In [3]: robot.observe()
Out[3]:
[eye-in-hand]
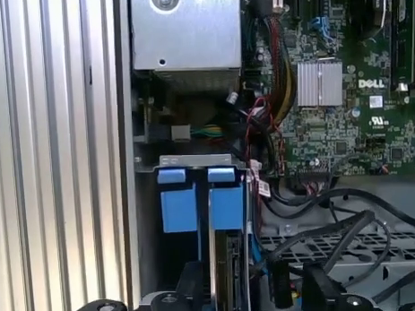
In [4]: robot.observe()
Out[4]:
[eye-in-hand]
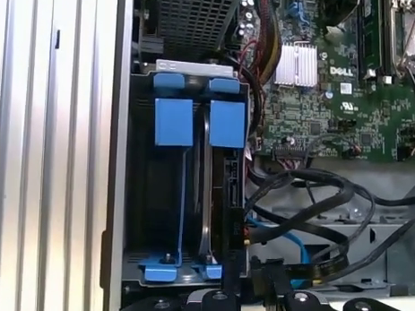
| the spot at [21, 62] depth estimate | 13.6 inches |
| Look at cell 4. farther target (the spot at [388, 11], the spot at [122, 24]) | The spot at [388, 11] |
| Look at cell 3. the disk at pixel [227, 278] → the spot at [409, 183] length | 9.8 inches |
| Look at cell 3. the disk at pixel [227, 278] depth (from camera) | 8.9 inches |
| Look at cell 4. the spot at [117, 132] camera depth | 7.0 inches |
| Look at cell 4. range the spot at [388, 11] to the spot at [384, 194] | 7.8 inches |
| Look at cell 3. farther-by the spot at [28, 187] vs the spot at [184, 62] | 6.7 inches |
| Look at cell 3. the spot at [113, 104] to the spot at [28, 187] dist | 4.9 inches |
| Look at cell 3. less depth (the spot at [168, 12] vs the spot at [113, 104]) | The spot at [168, 12] |
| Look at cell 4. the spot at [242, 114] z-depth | 7.9 inches |
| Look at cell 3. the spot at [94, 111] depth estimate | 14.7 inches |
